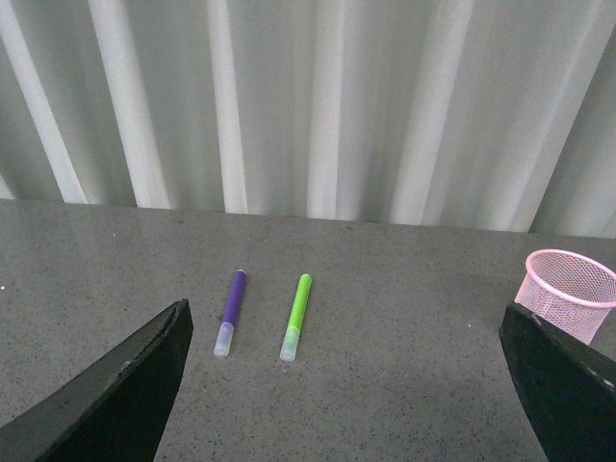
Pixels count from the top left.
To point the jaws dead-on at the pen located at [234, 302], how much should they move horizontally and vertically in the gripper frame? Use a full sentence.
The in-plane displacement from the gripper axis to the pen located at [234, 302] amounts to 97mm to the left and 233mm down.

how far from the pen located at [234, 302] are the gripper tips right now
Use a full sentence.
Measured from the fingertips, the pen located at [234, 302] is 382mm away.

